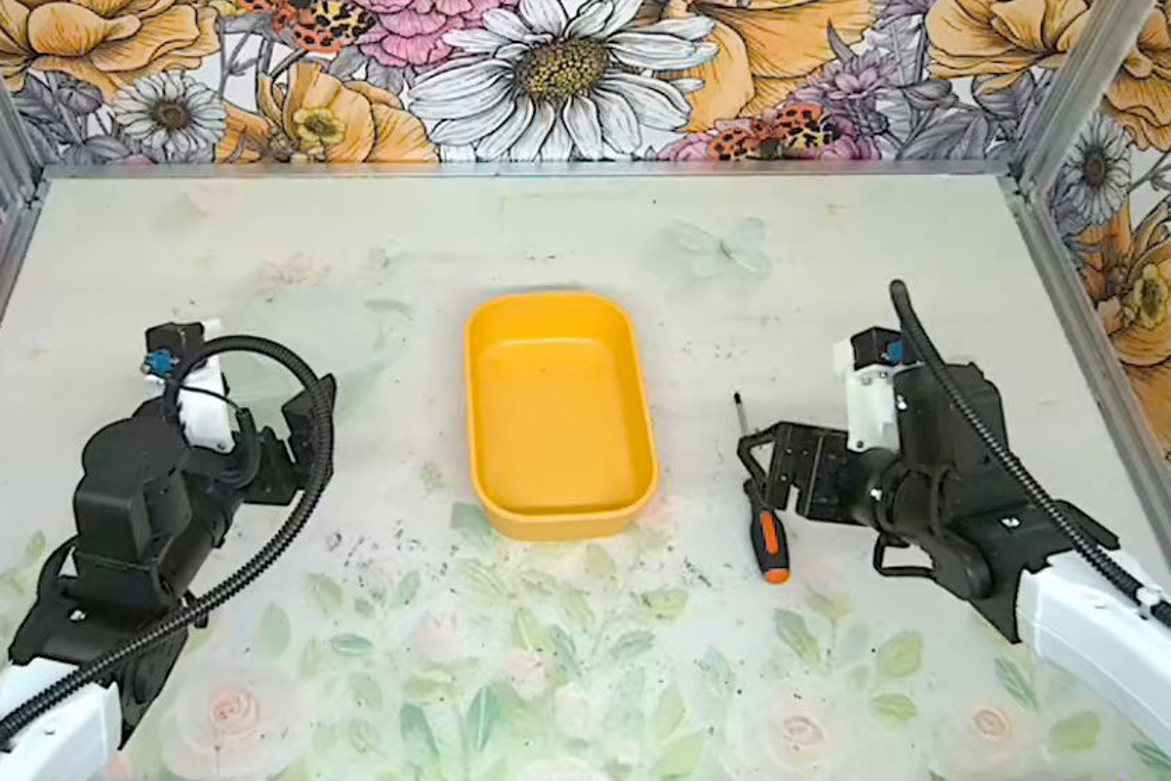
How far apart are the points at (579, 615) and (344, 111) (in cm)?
62.3
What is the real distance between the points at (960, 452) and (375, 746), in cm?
49.3
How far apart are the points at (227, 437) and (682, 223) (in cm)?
65.2
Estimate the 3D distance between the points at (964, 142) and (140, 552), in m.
1.055
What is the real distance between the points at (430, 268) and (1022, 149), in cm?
72.0
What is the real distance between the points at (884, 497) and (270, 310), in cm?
64.1
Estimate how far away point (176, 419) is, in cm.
70.1
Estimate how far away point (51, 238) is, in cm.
118.9
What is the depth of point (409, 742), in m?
0.841
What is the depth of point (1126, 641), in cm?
53.7
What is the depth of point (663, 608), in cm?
90.4
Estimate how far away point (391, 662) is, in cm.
88.0
